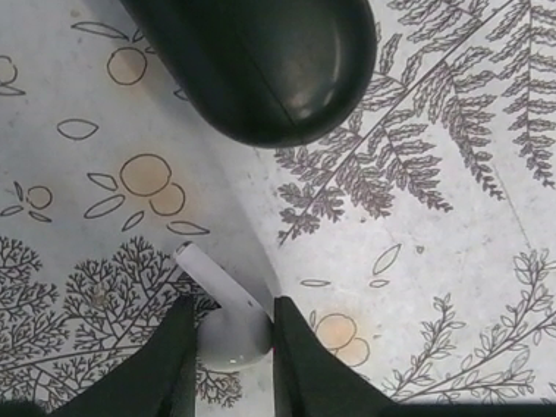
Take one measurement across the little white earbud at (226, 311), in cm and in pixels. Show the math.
Real size ≈ 2.6 cm
Opposite edges: (214, 261), (241, 369)
Apparent size = √((241 - 214)² + (369 - 261)²) = 111 px
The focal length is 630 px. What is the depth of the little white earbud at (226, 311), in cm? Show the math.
Depth = focal length · real size / apparent size = 630 · 2.6 / 111 = 14.8 cm
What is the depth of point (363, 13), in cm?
11.7
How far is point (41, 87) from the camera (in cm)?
13.6
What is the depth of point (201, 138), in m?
0.14
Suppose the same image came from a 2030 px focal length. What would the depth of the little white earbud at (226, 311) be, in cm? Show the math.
Depth = focal length · real size / apparent size = 2030 · 2.6 / 111 = 47.5 cm
